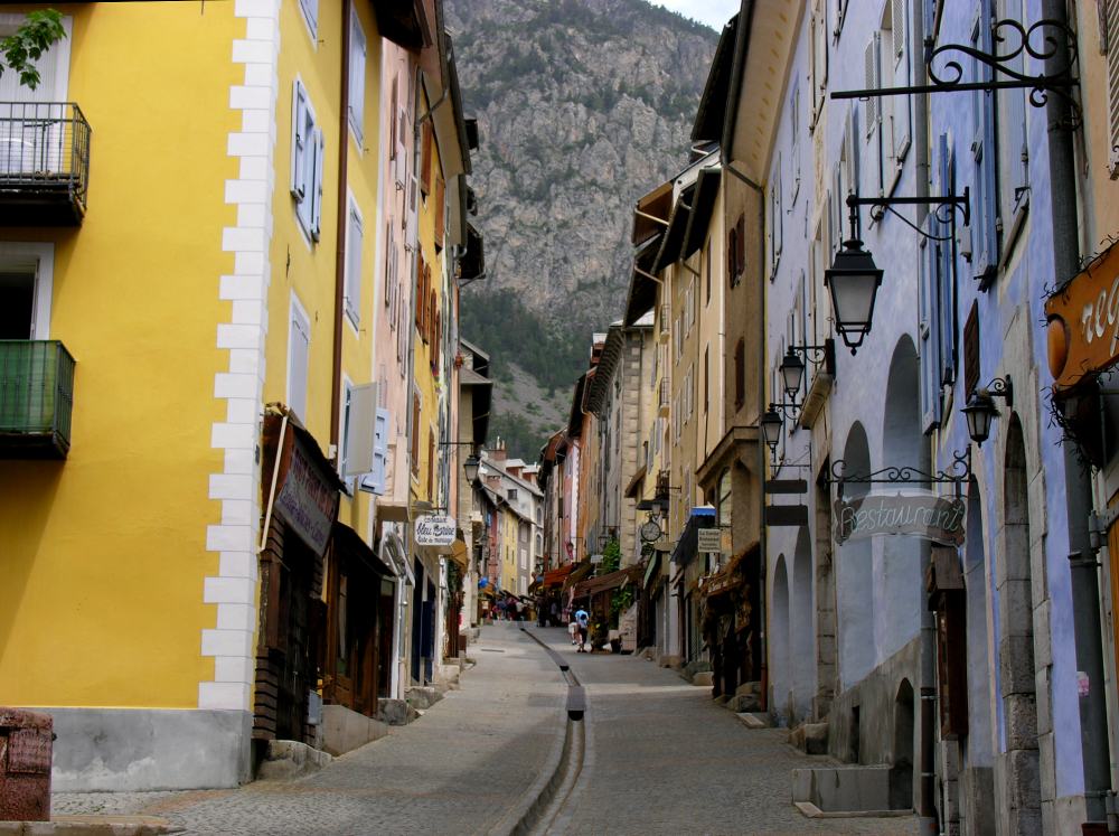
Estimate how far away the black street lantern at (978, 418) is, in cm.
1146.9
